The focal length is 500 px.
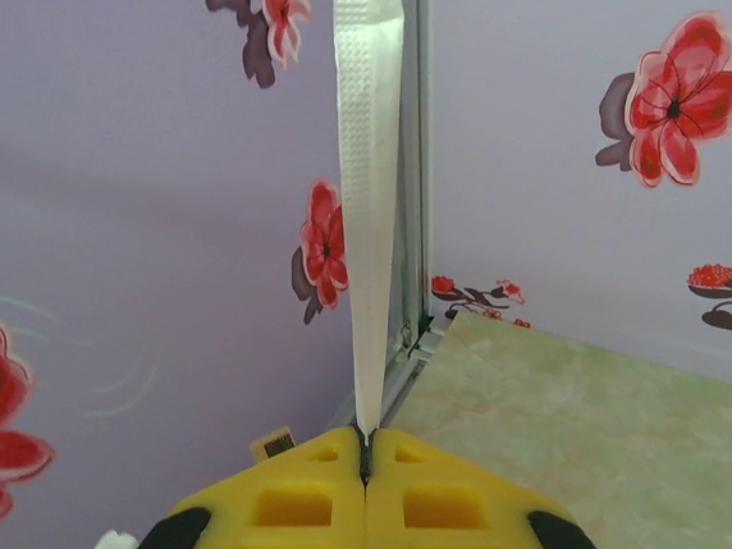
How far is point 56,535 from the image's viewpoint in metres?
0.255

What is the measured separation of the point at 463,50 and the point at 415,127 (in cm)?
7.4

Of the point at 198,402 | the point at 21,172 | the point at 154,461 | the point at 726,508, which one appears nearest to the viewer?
the point at 21,172

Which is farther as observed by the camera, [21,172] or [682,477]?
[682,477]

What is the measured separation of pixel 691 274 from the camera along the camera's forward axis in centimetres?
41.4

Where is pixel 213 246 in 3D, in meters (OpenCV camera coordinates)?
(-0.093, -0.017, 0.303)

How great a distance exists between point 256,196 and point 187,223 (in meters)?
0.058

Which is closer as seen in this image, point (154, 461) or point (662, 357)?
point (154, 461)

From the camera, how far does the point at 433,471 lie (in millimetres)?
74

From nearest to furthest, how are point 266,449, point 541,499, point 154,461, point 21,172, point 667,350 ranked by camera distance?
1. point 541,499
2. point 266,449
3. point 21,172
4. point 154,461
5. point 667,350

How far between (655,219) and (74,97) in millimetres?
408

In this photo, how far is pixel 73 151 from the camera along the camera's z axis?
216mm

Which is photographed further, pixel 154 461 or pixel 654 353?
pixel 654 353

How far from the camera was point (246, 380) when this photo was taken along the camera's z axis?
36.5 centimetres

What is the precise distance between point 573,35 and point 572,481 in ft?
1.096

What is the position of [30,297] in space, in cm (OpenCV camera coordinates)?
(-14.6, 1.0, 21.5)

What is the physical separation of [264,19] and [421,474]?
294mm

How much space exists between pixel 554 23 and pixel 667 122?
0.109 metres

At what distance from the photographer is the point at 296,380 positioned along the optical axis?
425 mm

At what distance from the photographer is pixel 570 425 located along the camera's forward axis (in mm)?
427

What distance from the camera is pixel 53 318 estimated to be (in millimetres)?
226

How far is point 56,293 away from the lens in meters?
0.225

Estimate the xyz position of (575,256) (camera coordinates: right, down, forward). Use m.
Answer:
(0.190, -0.016, 0.458)
